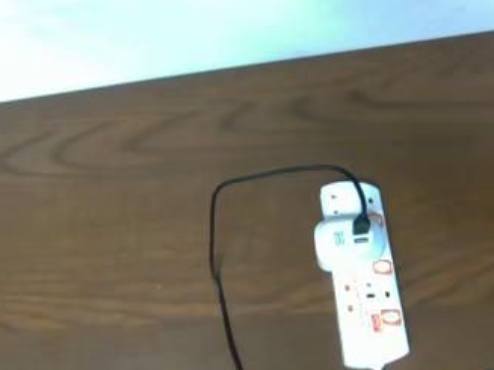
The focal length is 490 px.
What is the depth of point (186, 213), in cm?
61.8
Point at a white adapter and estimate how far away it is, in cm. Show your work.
Location: (354, 255)
Edges: (340, 183), (376, 367)
Span in the image = √((376 - 340)² + (367 - 183)²) = 187 px
Physical span ≈ 20.6 cm
Distance = focal length × physical span / span in the image = 490 × 20.6 / 187 = 54.0 cm
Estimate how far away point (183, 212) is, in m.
0.620
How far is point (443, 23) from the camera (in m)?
0.622
